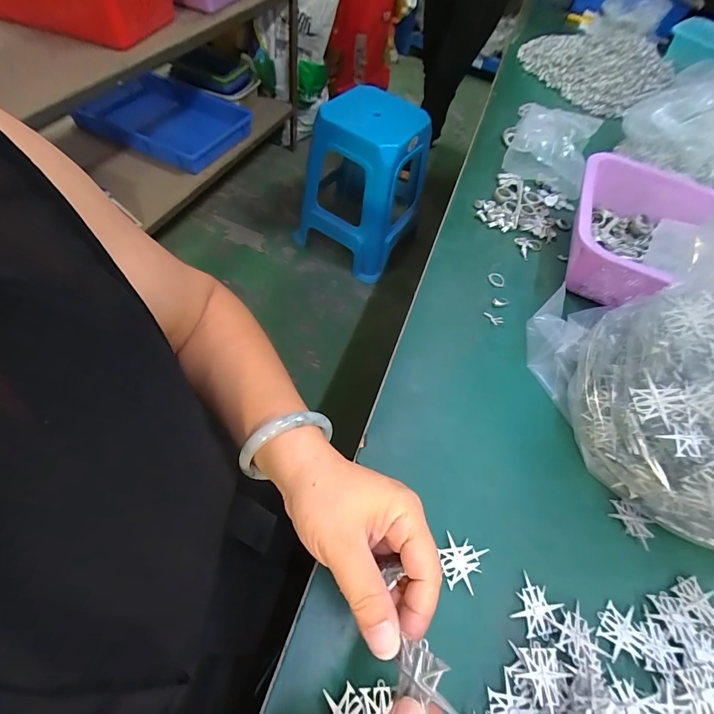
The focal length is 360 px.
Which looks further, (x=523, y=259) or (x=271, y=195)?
(x=271, y=195)

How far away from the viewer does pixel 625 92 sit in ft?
2.436

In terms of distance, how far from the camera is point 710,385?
25.1 centimetres

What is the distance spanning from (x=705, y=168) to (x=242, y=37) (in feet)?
4.962

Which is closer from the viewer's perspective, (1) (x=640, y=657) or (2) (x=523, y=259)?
(1) (x=640, y=657)

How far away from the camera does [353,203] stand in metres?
1.597

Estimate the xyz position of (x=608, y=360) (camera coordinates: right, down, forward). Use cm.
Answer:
(22.6, 0.3, 32.4)

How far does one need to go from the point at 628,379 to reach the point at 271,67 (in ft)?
5.597

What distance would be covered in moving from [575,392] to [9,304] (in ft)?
1.350

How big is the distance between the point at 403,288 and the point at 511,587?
1.123 m

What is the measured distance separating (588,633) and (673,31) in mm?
1326

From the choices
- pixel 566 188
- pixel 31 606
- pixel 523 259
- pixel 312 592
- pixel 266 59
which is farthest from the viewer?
pixel 266 59

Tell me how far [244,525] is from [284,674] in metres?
0.100

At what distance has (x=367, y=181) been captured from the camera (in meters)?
1.141

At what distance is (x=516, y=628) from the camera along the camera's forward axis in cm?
25.7

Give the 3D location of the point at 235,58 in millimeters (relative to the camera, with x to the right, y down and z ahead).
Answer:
(-478, -1176, 1417)

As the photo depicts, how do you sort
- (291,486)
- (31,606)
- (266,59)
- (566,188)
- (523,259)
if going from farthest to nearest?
(266,59) > (566,188) > (523,259) > (291,486) > (31,606)

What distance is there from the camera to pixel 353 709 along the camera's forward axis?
221mm

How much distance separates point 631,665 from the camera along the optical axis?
0.252 meters

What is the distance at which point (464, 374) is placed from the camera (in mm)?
367

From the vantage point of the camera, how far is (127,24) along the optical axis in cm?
84.9

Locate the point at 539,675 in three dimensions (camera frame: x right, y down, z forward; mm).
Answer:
(120, 208, 236)

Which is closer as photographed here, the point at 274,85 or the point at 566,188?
the point at 566,188
